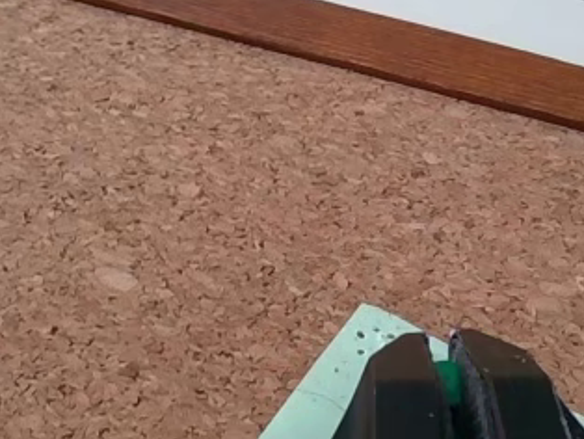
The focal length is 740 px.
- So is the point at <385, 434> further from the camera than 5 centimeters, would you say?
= yes
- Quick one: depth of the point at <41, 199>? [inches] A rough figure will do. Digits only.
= 5
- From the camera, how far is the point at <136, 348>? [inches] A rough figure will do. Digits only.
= 4
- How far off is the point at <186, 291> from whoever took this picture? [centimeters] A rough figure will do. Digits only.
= 11
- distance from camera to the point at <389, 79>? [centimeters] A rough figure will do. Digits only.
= 15
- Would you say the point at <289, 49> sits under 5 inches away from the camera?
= no
